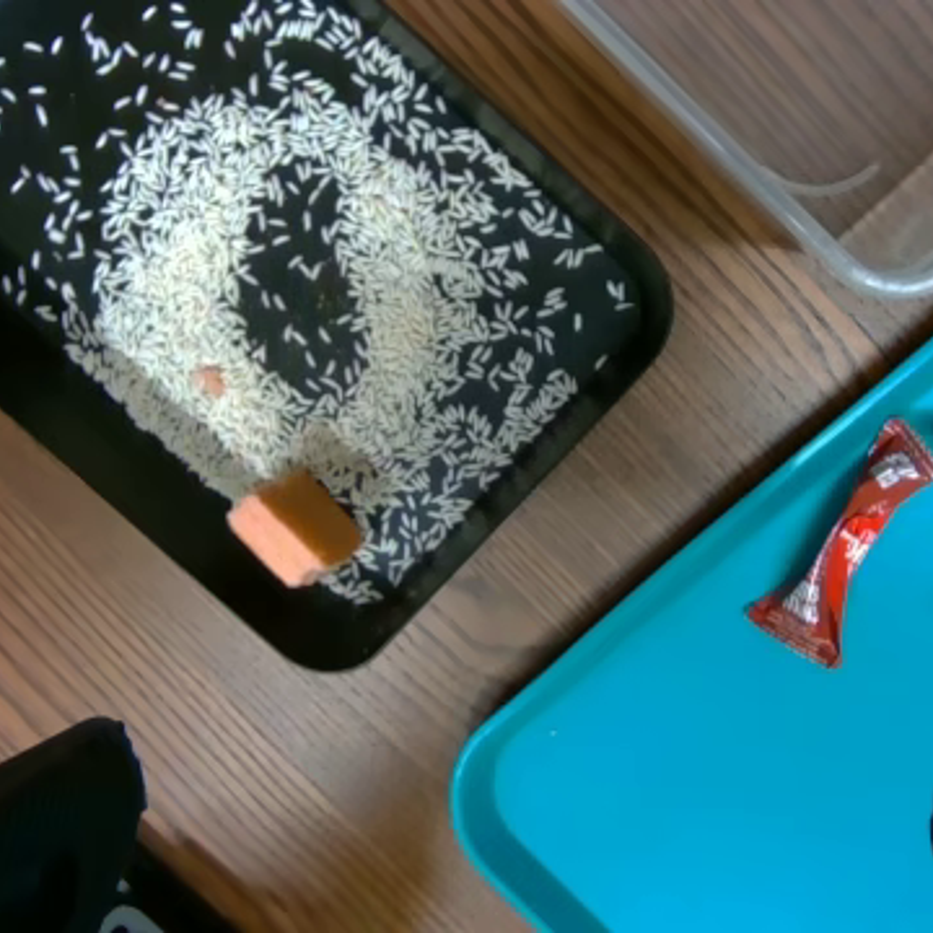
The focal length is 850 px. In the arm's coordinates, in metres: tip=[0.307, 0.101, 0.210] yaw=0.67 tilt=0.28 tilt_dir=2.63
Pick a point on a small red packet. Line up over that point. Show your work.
Small red packet: pixel (799, 618)
Going straight down, the gripper lands at: (600, 443)
Offset right in the image: about 0.071 m
Offset up in the image: about -0.055 m
Image right, in the arm's axes = (cos(yaw), sin(yaw)) = (cos(0.67), sin(0.67)) = (0.784, 0.621)
Image up, in the arm's axes = (-sin(yaw), cos(yaw)) = (-0.621, 0.784)
Move = offset right * image right + offset up * image up = 0.071 * (0.784, 0.621) + (-0.055) * (-0.621, 0.784) = (0.090, 0.001) m
Goal = tip + move = (0.307, 0.101) + (0.090, 0.001) = (0.397, 0.102) m
Length of the move = sqrt(0.090^2 + 0.001^2) = 0.090 m
Lined up already (within 0.02 m)? 0.090 >= 0.02, so no
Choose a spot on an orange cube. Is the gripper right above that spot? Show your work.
Orange cube: pixel (291, 522)
Going straight down, the gripper lands at: (600, 443)
Offset right in the image: about -0.104 m
Offset up in the image: about -0.025 m
Image right, in the arm's axes = (cos(yaw), sin(yaw)) = (cos(0.67), sin(0.67)) = (0.784, 0.621)
Image up, in the arm's axes = (-sin(yaw), cos(yaw)) = (-0.621, 0.784)
Move = offset right * image right + offset up * image up = -0.104 * (0.784, 0.621) + (-0.025) * (-0.621, 0.784) = (-0.066, -0.084) m
Goal = tip + move = (0.307, 0.101) + (-0.066, -0.084) = (0.241, 0.017) m
Length of the move = sqrt((-0.066)^2 + (-0.084)^2) = 0.107 m
Lined up (within 0.02 m)? 0.107 >= 0.02, so no
